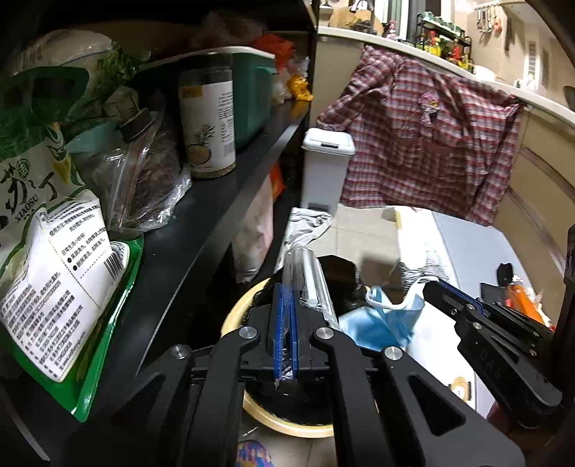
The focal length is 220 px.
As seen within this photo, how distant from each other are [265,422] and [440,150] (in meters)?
1.038

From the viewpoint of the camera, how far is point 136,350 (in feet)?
0.331

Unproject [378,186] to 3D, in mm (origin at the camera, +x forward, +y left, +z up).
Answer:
(1041, -456, 239)

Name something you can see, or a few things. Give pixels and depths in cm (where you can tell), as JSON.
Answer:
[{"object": "jar", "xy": [208, 119], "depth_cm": 20.5}, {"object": "black shelf", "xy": [216, 202], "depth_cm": 22.2}, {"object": "blue face mask", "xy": [383, 319]}]

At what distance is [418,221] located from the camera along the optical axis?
47.5cm

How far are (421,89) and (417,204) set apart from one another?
0.563 metres

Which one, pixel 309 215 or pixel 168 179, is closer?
pixel 168 179

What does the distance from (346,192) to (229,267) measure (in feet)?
2.340

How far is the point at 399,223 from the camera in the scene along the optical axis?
0.455 m

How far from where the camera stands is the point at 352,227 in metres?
0.940

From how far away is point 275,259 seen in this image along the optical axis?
67.0 centimetres

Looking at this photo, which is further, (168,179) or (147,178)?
(168,179)

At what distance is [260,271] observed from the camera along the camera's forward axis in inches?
24.14

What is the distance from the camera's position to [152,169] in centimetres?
17.5

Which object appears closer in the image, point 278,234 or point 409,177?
point 278,234

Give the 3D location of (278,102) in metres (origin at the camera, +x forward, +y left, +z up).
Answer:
(0.638, 0.033, 0.430)

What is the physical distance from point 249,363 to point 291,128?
52.7cm

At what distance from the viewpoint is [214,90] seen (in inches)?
7.39
